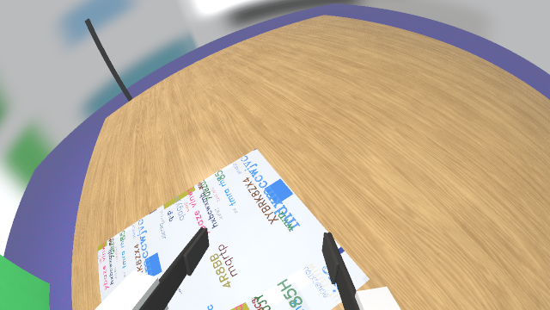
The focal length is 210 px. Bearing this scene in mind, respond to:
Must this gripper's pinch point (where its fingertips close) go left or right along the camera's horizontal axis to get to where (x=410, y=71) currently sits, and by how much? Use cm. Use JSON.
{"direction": "right", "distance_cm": 27.8}

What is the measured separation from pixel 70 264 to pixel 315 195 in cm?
186.9

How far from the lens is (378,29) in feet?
1.818

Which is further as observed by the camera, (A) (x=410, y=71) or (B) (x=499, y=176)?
(A) (x=410, y=71)

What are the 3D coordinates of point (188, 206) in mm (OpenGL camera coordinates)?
(-108, -64, -244)

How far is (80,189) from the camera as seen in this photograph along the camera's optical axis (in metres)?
1.477

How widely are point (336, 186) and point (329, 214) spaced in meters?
0.034

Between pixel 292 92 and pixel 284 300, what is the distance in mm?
320

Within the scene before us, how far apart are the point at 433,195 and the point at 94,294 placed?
439mm

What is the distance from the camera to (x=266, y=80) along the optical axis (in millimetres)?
425

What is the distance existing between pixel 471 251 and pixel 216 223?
0.269m

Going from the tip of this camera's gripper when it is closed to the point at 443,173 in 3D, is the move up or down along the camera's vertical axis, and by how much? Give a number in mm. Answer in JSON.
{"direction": "up", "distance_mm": 32}

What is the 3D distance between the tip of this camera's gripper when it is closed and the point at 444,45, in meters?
0.689

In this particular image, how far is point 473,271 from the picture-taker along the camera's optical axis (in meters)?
0.110

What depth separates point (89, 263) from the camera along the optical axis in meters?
0.204

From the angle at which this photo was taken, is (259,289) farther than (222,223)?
No

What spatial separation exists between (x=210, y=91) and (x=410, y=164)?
42.2cm

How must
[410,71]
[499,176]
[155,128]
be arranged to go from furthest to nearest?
[155,128], [410,71], [499,176]

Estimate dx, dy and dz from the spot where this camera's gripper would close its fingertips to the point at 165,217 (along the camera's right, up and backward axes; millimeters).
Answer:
(-135, -27, -117)

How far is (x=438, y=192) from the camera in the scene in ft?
0.576

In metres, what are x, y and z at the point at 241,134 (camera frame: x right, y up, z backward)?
(-0.051, 0.031, -0.316)

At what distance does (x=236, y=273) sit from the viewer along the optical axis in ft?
0.575

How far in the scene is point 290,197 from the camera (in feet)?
0.727

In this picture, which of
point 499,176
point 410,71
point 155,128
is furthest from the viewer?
point 155,128

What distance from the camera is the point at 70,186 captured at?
1.582m

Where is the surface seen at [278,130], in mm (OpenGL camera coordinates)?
(6, 35, -302)
